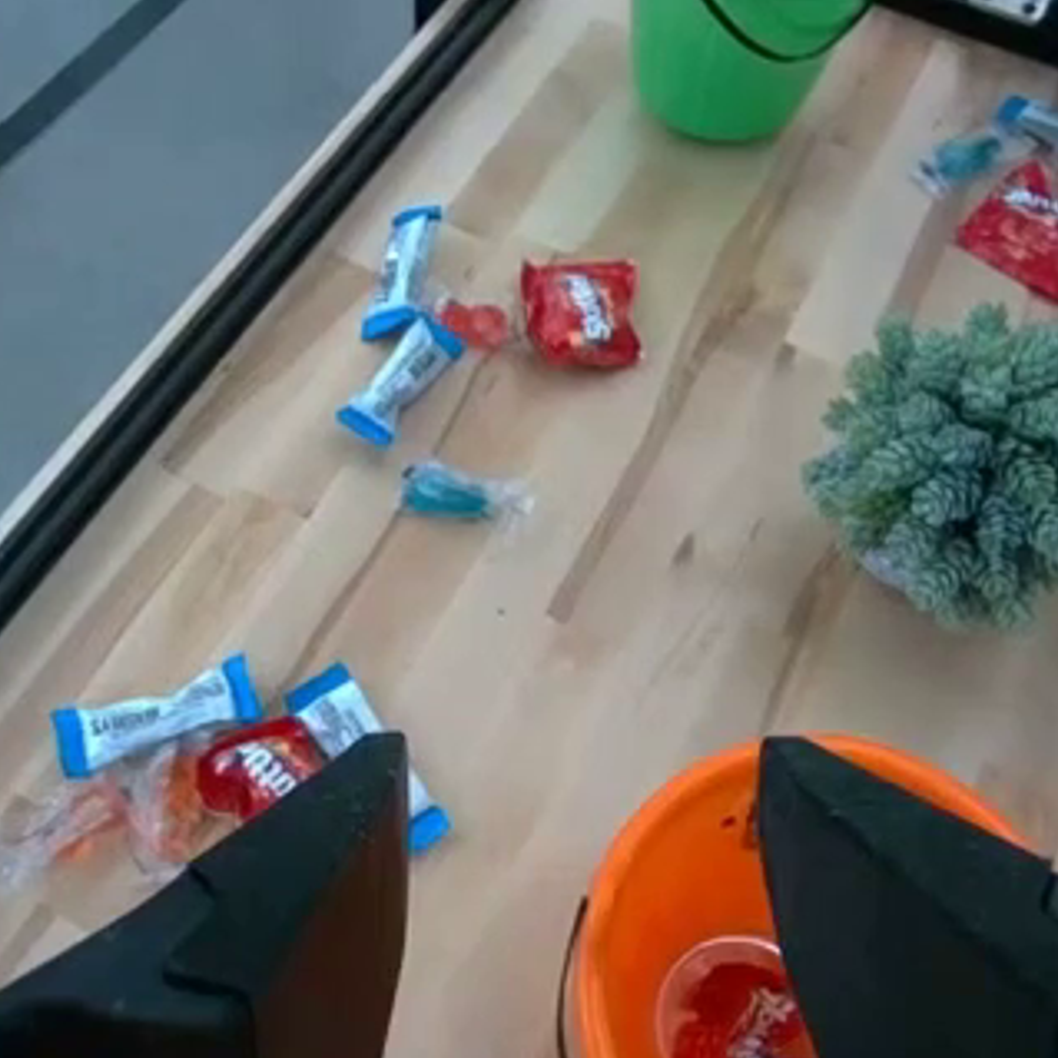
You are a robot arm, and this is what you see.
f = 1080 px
Is the red candy packet at (582, 296) too wide for the jaws at an opening of 83 mm? Answer yes or no.
no
To be placed on the orange bucket at (661, 850), does the red candy packet at (582, 296) have to go down or up in the frame?
down
camera-relative depth of the red candy packet at (582, 296) versus the orange bucket at (661, 850): farther or closer?
farther
